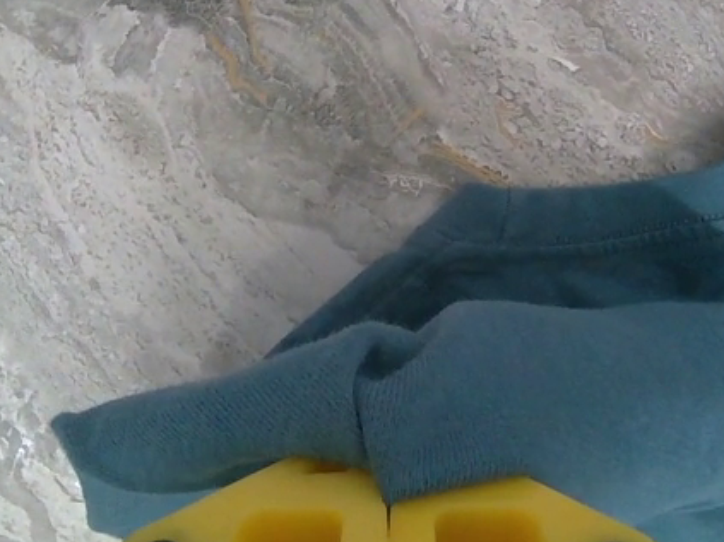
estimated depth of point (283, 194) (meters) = 0.224
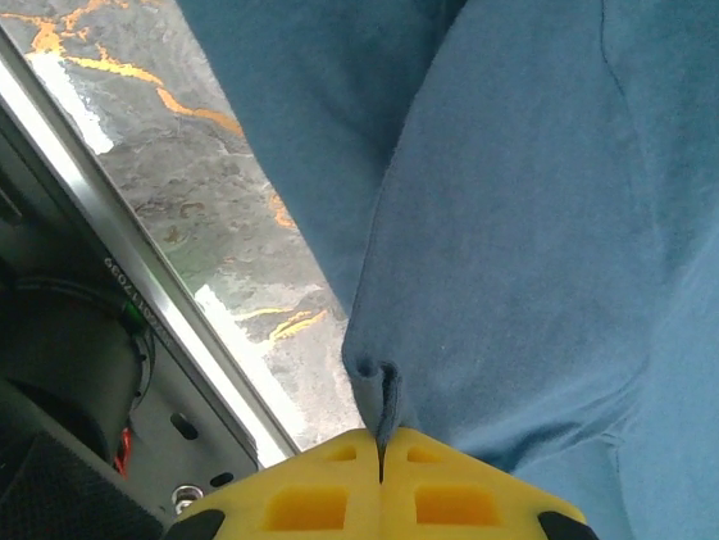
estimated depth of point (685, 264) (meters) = 0.199
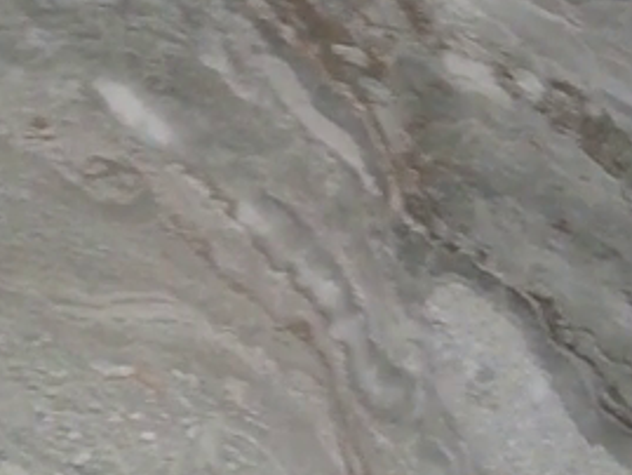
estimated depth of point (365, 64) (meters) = 0.375
